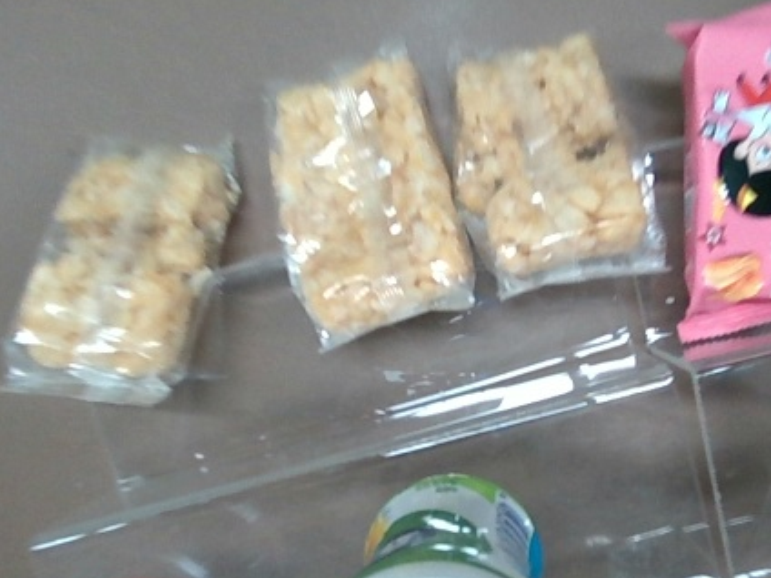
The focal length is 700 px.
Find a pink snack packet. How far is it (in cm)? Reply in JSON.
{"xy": [757, 73], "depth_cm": 24.4}
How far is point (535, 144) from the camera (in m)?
0.28
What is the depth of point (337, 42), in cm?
30.7
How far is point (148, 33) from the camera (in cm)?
30.7
